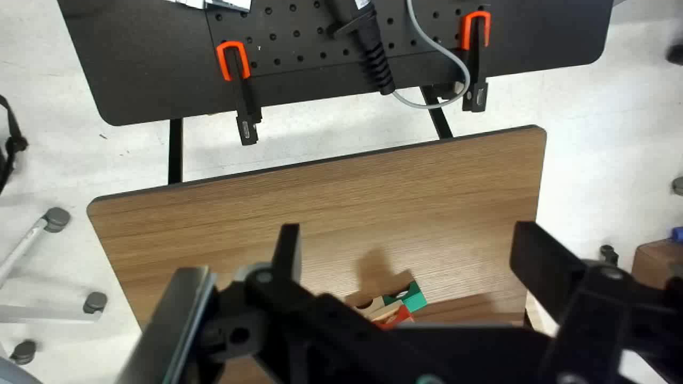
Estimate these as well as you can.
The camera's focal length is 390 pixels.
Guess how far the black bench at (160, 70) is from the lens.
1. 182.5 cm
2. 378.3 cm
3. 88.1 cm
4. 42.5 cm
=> 4. 42.5 cm
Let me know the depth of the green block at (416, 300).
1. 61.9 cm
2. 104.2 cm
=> 1. 61.9 cm
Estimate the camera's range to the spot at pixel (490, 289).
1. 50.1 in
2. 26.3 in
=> 2. 26.3 in
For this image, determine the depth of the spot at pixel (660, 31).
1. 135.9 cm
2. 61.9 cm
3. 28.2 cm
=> 1. 135.9 cm
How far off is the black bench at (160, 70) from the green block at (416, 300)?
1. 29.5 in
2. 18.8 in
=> 2. 18.8 in
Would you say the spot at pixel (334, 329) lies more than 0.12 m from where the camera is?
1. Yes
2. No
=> 2. No
